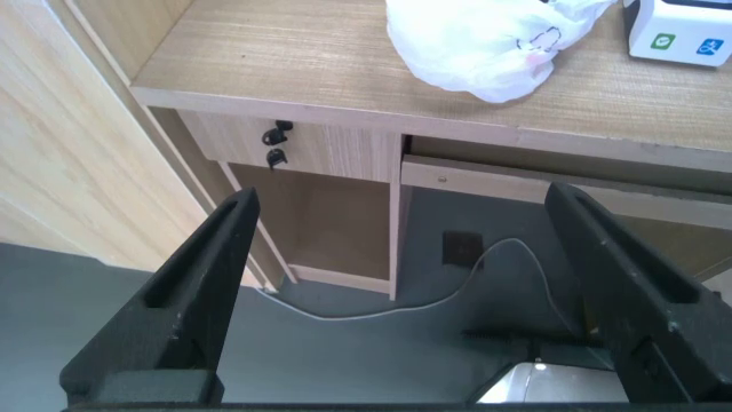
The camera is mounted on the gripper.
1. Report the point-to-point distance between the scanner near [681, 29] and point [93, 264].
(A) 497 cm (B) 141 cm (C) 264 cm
(B)
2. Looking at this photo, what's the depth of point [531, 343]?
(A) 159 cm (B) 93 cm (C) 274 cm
(B)
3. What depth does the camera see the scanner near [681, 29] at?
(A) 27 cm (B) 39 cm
(B)
